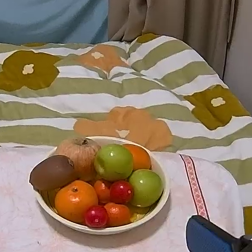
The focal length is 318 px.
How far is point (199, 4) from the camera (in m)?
1.340
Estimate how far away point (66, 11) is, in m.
1.542
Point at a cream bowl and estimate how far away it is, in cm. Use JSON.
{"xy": [150, 214], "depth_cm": 39.7}
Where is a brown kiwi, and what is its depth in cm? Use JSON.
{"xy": [52, 172], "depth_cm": 41.4}
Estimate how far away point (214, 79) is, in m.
1.101
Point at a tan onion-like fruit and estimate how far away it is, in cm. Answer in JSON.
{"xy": [80, 153], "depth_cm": 44.8}
